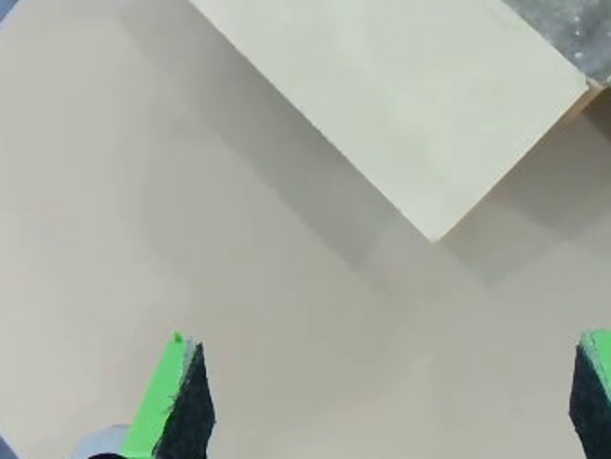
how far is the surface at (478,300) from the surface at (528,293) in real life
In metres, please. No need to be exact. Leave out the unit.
0.04
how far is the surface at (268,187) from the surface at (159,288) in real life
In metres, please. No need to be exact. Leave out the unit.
0.11
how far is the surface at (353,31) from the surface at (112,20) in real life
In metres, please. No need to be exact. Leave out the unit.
0.22
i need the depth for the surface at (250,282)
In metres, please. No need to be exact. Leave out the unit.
0.46
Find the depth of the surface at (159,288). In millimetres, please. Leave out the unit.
477
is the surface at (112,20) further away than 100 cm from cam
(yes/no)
No.
